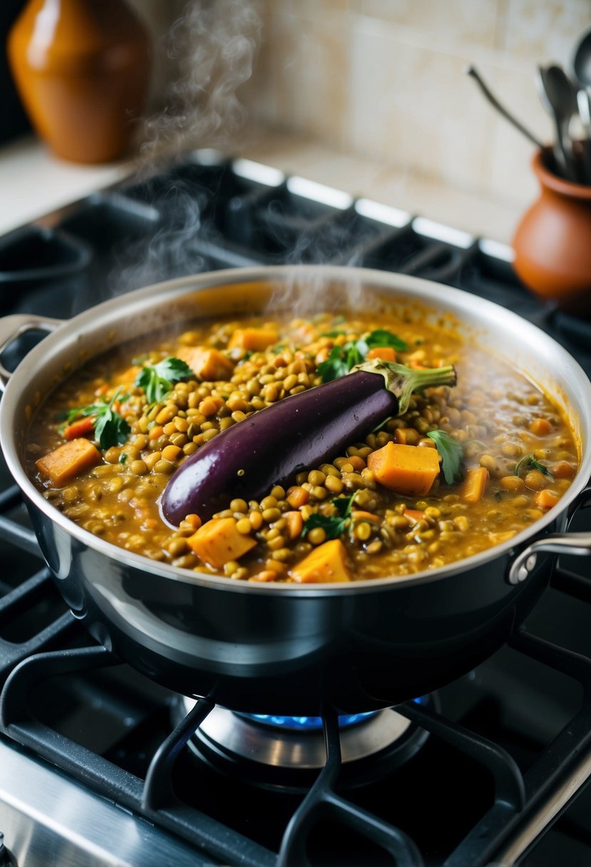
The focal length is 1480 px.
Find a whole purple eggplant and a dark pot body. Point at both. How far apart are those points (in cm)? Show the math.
Whole purple eggplant: pixel (293, 437), depth ≈ 73.1 cm
Dark pot body: pixel (288, 630), depth ≈ 63.2 cm
Difference in the image plane ≈ 8.2 cm
Depth difference = 73.1 − 63.2 = 9.9 cm
Straight-line distance = √(difference in the image plane² + depth difference²) = √(8.2² + 9.9²) = 12.9 cm
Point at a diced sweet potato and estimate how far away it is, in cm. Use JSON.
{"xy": [405, 468], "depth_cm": 73.3}
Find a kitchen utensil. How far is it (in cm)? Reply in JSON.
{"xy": [559, 113], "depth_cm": 90.1}
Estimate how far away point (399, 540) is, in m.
0.712
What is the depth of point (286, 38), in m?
1.181
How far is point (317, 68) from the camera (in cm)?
117.8
